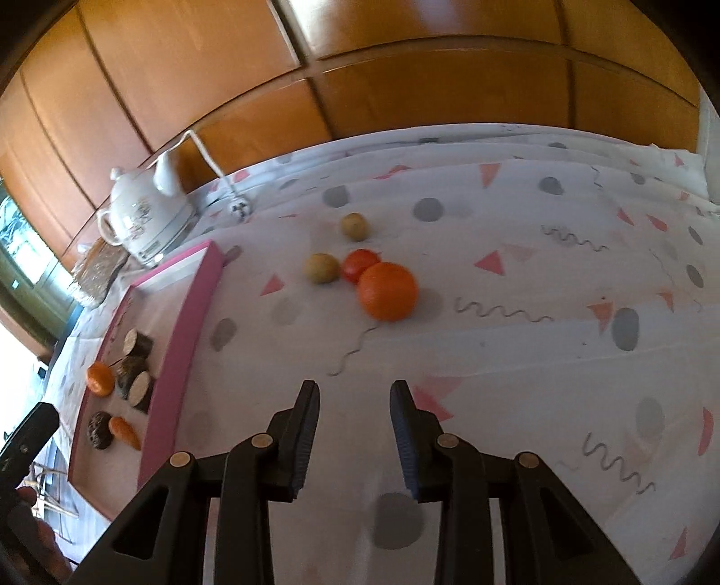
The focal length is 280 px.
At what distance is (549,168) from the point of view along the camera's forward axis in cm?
20.1

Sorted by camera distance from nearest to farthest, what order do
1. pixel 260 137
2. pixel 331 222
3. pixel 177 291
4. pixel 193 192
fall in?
1. pixel 331 222
2. pixel 177 291
3. pixel 260 137
4. pixel 193 192

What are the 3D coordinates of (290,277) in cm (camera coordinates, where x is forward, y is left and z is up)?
(23.6, 5.5, 3.1)

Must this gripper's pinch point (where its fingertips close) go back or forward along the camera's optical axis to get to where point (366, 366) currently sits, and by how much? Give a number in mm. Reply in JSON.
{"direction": "forward", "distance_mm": 38}

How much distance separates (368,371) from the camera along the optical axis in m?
0.165

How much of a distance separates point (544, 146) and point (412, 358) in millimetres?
342

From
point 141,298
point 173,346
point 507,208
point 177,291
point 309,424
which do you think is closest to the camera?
point 309,424

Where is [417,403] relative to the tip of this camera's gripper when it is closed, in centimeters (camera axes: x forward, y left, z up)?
(1.6, -3.4, -1.3)

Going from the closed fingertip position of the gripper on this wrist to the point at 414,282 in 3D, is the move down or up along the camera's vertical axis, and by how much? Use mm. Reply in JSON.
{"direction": "up", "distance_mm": 55}

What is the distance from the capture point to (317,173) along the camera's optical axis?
1.155ft

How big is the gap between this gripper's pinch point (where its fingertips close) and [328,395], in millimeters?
39

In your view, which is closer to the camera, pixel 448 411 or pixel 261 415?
pixel 448 411

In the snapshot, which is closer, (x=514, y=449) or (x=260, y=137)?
(x=514, y=449)

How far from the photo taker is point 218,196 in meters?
0.434

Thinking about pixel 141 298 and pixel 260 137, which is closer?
pixel 141 298

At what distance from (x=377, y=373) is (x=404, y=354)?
2.0 cm

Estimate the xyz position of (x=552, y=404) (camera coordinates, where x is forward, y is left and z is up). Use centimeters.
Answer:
(11.6, -10.9, -5.0)

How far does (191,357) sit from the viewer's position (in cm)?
20.9

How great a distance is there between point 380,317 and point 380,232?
102 mm

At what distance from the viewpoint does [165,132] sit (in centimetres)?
35.9

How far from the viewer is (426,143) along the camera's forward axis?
328 millimetres

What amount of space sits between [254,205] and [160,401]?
0.299 meters

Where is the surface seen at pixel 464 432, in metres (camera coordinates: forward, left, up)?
(0.127, -0.058, -0.062)

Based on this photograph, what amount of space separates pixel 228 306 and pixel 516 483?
249mm

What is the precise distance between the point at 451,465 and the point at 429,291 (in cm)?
13.9

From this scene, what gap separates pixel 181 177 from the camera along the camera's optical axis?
446mm

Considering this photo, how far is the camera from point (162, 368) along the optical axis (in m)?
0.172
